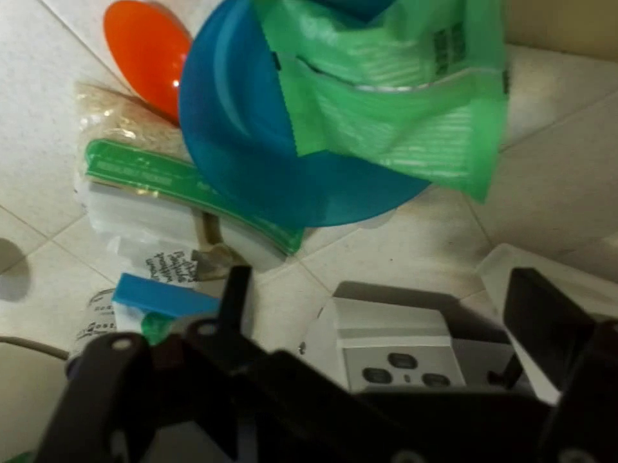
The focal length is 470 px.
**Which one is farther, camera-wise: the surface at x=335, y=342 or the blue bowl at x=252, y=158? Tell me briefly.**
The surface at x=335, y=342 is the farther one.

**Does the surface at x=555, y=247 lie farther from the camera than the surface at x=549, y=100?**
Yes.

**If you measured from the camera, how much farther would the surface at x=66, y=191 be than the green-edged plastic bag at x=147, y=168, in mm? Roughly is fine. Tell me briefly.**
Approximately 49 mm.

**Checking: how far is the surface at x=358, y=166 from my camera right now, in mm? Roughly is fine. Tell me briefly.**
Looks like 242 mm.

